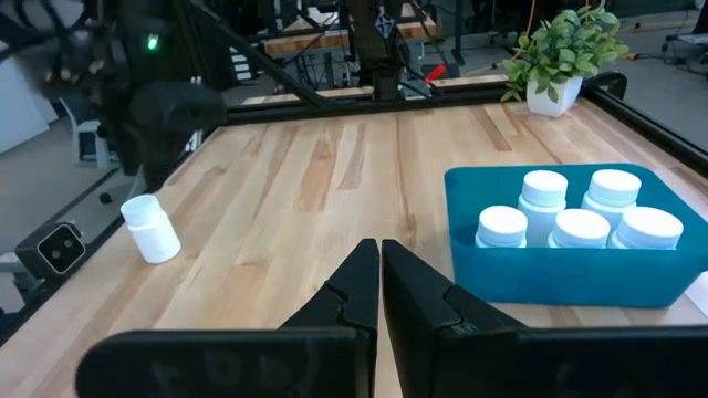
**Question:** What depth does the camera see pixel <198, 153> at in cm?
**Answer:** approximately 66 cm

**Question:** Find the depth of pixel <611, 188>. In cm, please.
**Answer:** approximately 31 cm

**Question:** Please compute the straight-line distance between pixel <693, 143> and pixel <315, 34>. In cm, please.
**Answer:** approximately 149 cm

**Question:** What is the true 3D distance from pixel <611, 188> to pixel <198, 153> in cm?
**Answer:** approximately 62 cm

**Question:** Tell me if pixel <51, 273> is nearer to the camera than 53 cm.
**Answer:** yes

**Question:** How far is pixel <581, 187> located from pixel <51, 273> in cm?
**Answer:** approximately 57 cm

